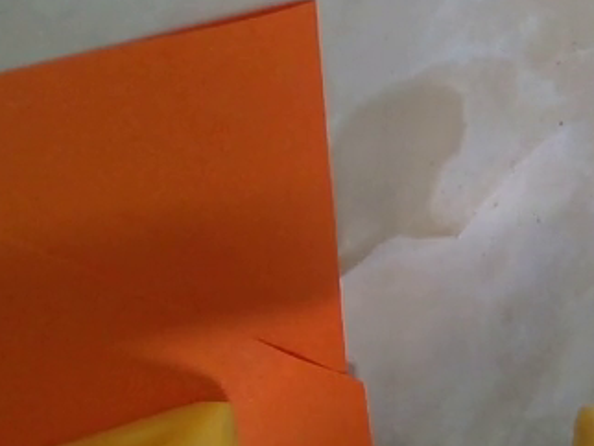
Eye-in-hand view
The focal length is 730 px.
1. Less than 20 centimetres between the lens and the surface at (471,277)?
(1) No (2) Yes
(2) Yes
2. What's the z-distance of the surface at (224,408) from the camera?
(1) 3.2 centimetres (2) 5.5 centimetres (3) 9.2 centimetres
(3) 9.2 centimetres
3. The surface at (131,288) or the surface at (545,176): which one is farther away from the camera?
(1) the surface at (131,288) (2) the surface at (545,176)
(2) the surface at (545,176)
